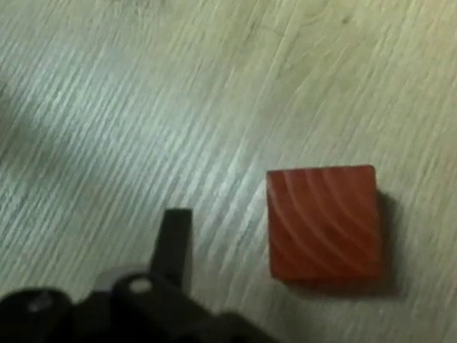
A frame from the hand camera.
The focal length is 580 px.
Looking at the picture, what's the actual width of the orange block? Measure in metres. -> 0.04
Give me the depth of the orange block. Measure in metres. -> 0.21
